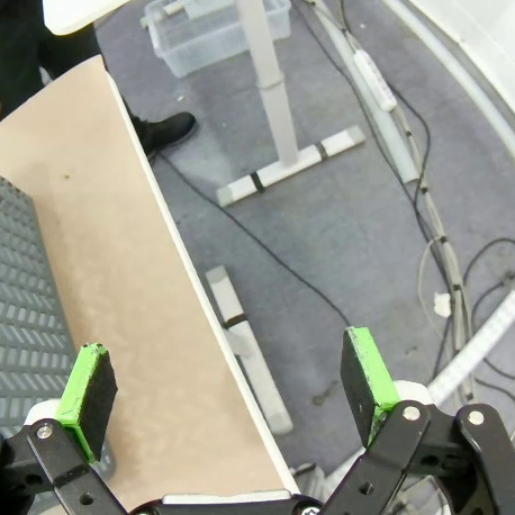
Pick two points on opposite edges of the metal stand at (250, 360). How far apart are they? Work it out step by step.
Actual size ≈ 52.3 cm
Edge pixels: (211, 269), (282, 433)
Apparent size = √((282 − 211)² + (433 − 269)²) = 179 px
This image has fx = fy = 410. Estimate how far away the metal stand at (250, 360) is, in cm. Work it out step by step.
Depth = focal length × actual size / apparent size = 410 × 52.3 / 179 = 119.8 cm
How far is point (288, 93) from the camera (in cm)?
134.7
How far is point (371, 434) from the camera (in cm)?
9.7
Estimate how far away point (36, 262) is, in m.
0.317
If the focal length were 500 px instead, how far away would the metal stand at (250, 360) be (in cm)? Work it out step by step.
Depth = focal length × actual size / apparent size = 500 × 52.3 / 179 = 146.1 cm
